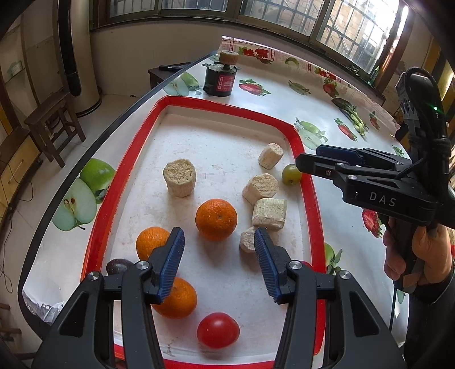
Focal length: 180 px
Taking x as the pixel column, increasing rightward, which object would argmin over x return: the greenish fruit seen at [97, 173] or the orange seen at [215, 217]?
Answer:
The greenish fruit
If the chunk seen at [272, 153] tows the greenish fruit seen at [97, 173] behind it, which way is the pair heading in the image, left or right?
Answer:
Right
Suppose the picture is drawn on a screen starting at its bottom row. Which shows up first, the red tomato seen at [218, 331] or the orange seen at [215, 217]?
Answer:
The red tomato
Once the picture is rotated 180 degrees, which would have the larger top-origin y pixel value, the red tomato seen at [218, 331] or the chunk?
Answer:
The chunk
